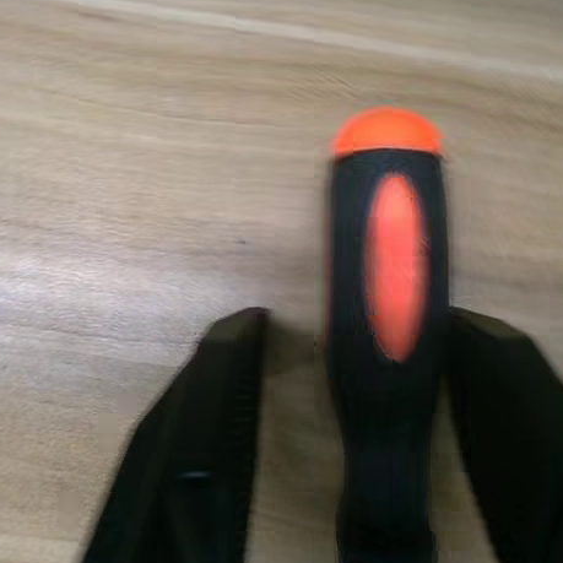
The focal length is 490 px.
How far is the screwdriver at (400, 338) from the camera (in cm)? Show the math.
True size ≈ 2.2 cm
Opposite edges: (326, 338), (445, 338)
Apparent size = 445 - 326 = 119 px
Distance from the camera = focal length · true size / apparent size = 490 · 2.2 / 119 = 9.1 cm
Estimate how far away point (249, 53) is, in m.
0.114
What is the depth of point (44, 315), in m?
0.108
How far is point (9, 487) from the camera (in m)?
0.104
